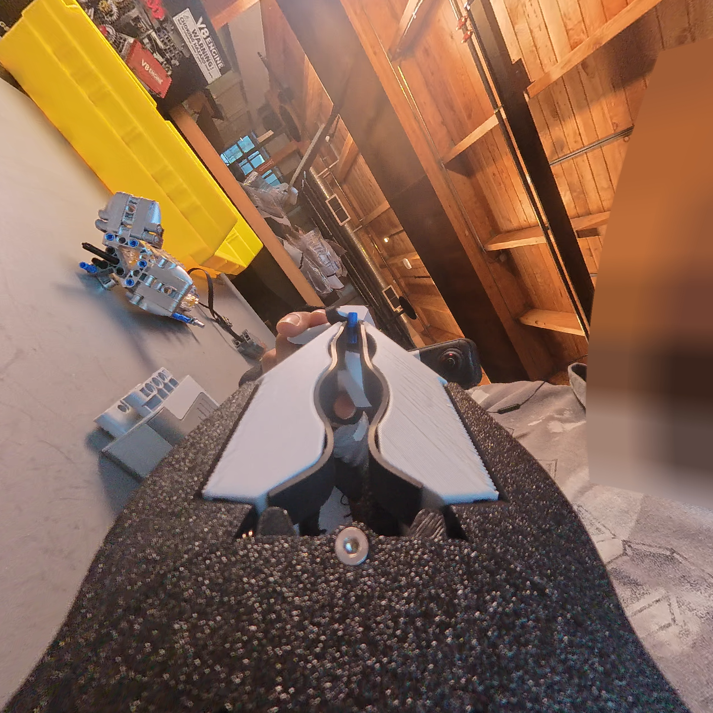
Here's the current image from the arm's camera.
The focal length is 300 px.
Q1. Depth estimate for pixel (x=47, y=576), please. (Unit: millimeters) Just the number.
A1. 93

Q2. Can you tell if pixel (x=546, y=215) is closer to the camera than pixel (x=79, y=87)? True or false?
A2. false

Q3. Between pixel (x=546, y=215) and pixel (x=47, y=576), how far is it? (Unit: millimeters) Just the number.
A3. 3311

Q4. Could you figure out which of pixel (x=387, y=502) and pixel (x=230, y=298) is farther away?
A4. pixel (x=230, y=298)

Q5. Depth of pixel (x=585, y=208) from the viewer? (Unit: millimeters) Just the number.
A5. 2751

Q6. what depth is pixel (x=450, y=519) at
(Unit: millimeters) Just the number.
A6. 61

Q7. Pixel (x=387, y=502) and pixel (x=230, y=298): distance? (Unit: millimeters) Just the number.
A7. 542

